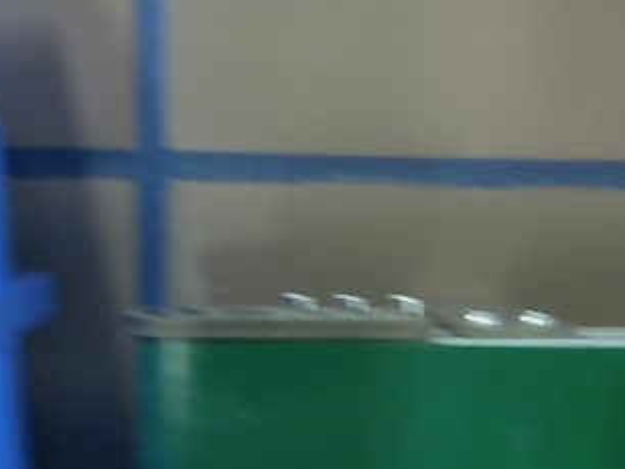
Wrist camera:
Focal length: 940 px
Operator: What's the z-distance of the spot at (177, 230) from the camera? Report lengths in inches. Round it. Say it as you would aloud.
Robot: twelve inches
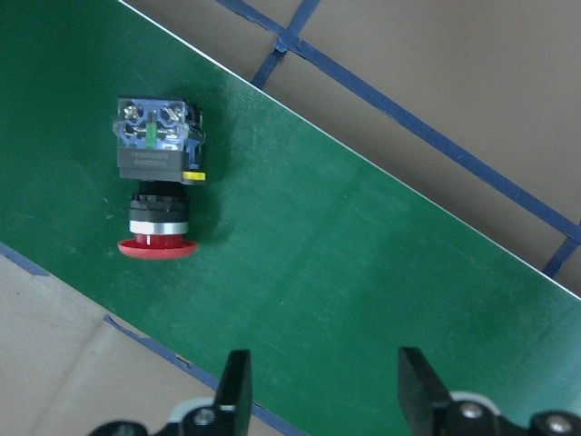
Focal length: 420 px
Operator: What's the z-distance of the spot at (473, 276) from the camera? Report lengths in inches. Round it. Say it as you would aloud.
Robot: nine inches
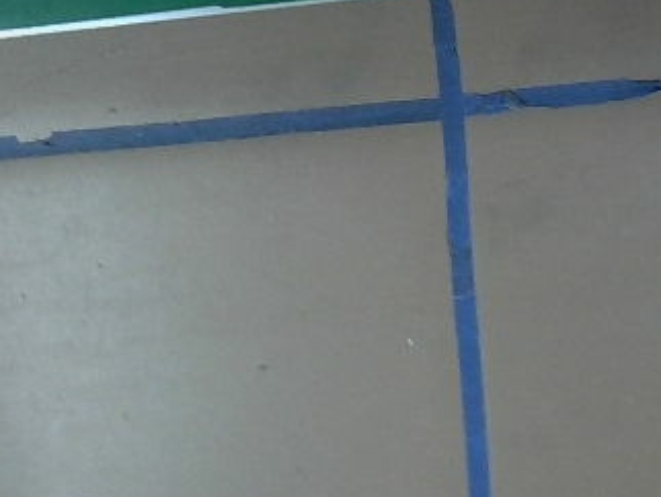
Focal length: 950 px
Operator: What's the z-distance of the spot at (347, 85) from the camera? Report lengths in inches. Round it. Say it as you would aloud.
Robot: sixteen inches
